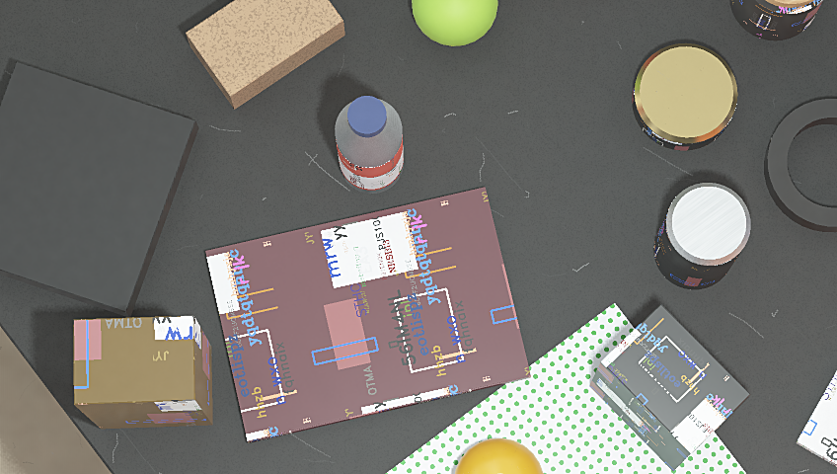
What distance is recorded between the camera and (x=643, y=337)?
1.95 m

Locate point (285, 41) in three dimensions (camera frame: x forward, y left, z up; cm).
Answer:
(209.8, 10.9, 16.0)

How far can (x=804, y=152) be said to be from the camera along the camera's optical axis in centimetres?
212.7

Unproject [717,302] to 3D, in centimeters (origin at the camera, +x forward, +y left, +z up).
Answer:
(210.4, -24.6, -5.4)

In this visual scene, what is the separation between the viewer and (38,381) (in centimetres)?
271.2

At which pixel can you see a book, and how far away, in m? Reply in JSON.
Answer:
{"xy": [367, 315], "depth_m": 2.092}

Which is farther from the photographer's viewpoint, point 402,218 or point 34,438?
point 34,438

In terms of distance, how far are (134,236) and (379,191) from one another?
20.5 cm

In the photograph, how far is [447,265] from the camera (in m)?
2.10

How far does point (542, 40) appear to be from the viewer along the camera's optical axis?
2.15 m

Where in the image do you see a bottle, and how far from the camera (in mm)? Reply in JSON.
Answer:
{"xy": [369, 144], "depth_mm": 1984}

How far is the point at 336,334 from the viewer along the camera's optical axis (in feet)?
6.85

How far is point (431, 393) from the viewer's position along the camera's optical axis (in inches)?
81.87

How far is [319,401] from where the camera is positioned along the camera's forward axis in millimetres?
2079

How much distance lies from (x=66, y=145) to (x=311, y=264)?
0.733 ft

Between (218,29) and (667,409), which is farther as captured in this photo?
(218,29)

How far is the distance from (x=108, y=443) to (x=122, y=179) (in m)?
0.22

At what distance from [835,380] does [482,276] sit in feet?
0.98

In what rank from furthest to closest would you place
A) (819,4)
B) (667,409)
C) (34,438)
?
(34,438) → (819,4) → (667,409)
